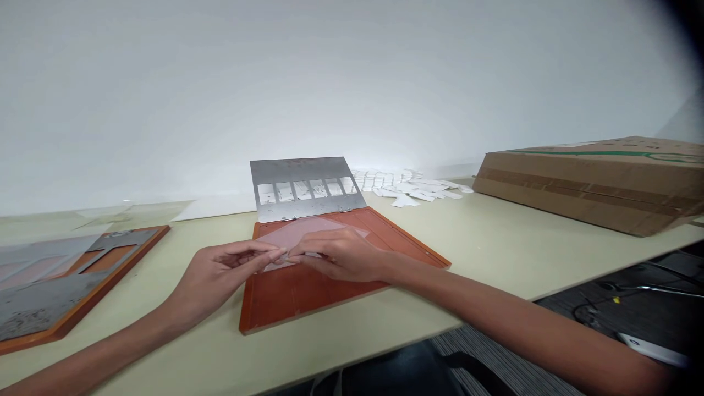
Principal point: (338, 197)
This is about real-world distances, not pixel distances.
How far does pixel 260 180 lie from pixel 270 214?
13.3 centimetres

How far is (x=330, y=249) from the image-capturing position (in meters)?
0.195

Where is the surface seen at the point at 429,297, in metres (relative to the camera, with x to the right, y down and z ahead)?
(0.106, 0.155, 0.202)

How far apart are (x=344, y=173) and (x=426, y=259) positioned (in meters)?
0.361

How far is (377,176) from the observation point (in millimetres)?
664

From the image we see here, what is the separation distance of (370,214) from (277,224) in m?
0.236

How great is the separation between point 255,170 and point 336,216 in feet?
0.895

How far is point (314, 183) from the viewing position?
64.6 cm

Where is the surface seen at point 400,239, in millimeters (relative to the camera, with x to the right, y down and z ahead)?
(124, 112, 347)

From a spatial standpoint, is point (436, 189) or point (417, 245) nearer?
point (417, 245)

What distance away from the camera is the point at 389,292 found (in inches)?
9.20

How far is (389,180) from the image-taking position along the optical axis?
2.266 feet

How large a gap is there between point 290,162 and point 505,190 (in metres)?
0.694

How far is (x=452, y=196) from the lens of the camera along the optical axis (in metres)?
0.596

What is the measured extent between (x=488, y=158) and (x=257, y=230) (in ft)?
2.488

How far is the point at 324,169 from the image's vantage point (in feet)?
1.714

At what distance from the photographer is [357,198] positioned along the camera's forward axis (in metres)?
0.496

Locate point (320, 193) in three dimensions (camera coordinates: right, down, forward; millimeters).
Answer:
(-61, -20, 592)

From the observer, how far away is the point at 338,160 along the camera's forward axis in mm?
550
